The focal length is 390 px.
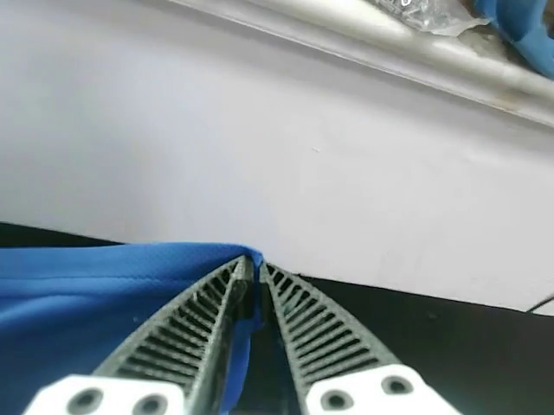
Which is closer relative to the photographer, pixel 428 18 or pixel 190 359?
pixel 190 359

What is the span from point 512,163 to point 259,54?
0.23m

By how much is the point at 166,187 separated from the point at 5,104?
129 mm

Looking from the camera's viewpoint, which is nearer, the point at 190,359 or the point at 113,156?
the point at 190,359

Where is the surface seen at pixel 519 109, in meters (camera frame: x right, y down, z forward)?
(0.171, -0.073, 0.290)

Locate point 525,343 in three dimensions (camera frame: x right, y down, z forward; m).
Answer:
(0.272, 0.157, 0.451)

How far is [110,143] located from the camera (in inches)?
12.24

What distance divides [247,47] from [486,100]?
0.18 m

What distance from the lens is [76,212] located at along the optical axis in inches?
14.06

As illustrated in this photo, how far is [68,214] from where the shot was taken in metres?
0.36

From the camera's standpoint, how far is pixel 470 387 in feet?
1.27

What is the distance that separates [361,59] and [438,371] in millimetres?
306

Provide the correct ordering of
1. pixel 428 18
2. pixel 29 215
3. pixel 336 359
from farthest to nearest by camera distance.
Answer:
pixel 29 215, pixel 428 18, pixel 336 359

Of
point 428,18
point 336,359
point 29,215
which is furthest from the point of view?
point 29,215

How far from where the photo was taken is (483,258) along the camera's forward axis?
41.4 cm

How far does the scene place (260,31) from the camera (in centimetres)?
25.3

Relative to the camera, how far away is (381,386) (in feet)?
0.25

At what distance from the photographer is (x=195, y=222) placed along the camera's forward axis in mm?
371

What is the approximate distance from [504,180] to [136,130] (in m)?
0.31

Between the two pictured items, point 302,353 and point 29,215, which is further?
point 29,215

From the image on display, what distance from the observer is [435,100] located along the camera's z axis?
11.40 inches

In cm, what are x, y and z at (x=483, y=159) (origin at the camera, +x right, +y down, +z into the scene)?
(16.2, -4.0, 32.6)

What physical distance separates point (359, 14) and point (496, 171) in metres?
0.19
